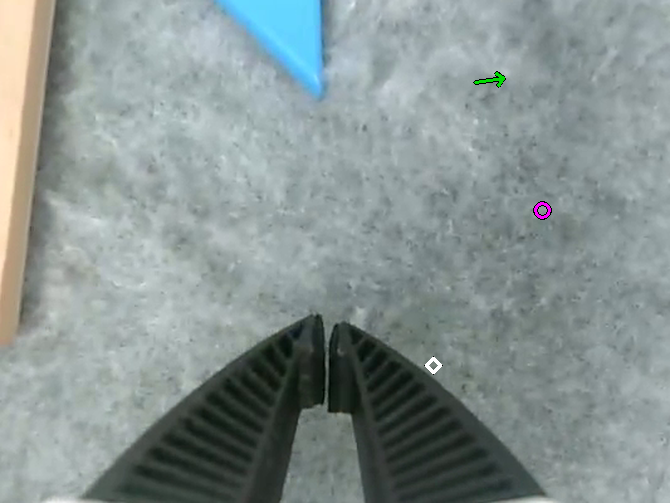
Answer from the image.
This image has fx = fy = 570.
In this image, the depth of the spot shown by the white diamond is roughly 14.2cm.
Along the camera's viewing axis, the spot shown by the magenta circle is 14.7cm out.
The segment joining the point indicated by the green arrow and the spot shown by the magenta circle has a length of 3.6cm.
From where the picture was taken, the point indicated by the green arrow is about 14.7cm away.
